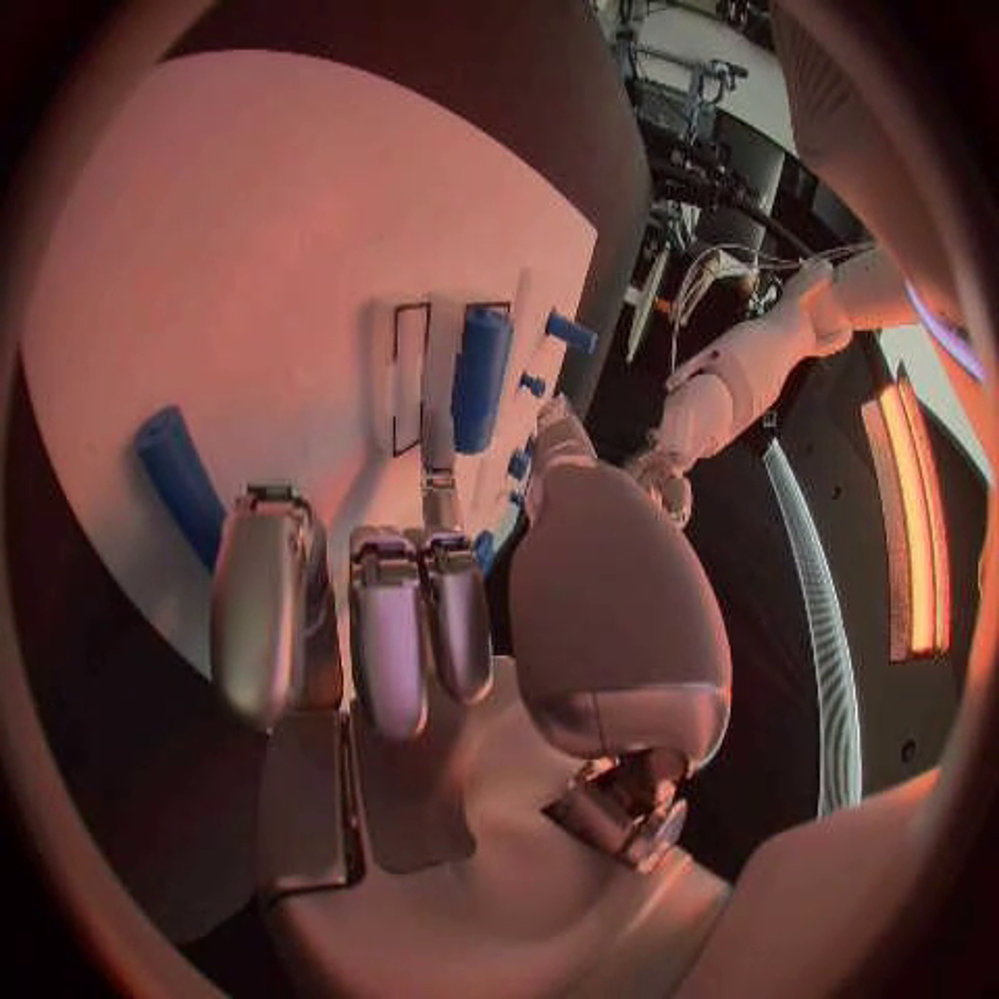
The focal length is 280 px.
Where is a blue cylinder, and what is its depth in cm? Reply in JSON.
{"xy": [479, 369], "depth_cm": 12.7}
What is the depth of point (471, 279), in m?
0.129
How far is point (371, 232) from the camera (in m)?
0.076
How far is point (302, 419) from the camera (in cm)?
8.6
